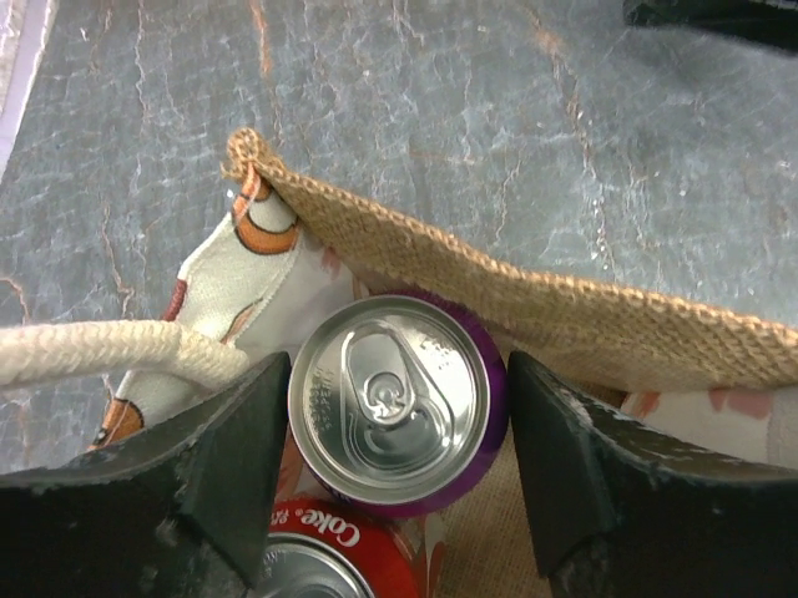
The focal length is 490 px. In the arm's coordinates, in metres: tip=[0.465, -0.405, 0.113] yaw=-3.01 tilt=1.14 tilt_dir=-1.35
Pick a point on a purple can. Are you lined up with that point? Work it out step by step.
Purple can: at (397, 404)
Spot straight below the gripper: (398, 360)
Error right in the image ≈ 0.005 m
Error up in the image ≈ -0.014 m
Image right, in the arm's axes = (cos(yaw), sin(yaw)) = (cos(-3.01), sin(-3.01)) = (-0.991, -0.131)
Image up, in the arm's axes = (-sin(yaw), cos(yaw)) = (0.131, -0.991)
Move = error right * image right + error up * image up = 0.005 * (-0.991, -0.131) + (-0.014) * (0.131, -0.991) = (-0.007, 0.013) m
Goal = tip + move = (0.465, -0.405) + (-0.007, 0.013) = (0.458, -0.392) m
Length of the move = sqrt((-0.007)^2 + 0.013^2) = 0.015 m
Lined up (within 0.02 m)? 0.015 < 0.02, so yes
